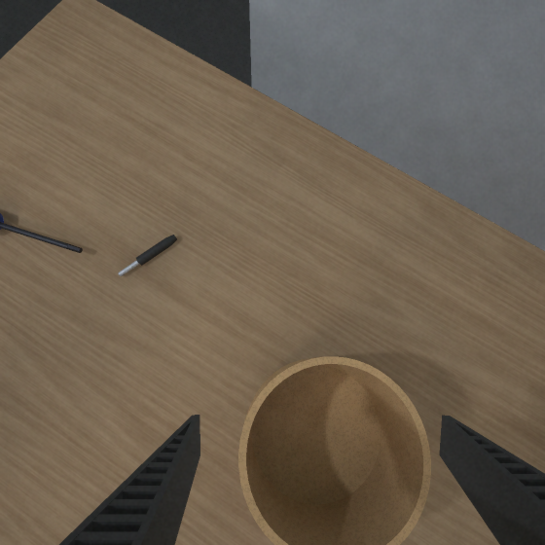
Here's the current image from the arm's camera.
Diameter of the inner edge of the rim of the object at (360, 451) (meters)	0.09
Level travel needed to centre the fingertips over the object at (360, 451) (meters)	0.03
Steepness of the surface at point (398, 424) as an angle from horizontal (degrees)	89
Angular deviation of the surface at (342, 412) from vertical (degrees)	90
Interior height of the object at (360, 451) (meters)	0.06
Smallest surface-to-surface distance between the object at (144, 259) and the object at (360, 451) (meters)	0.13
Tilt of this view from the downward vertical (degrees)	14
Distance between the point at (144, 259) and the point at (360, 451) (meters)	0.21
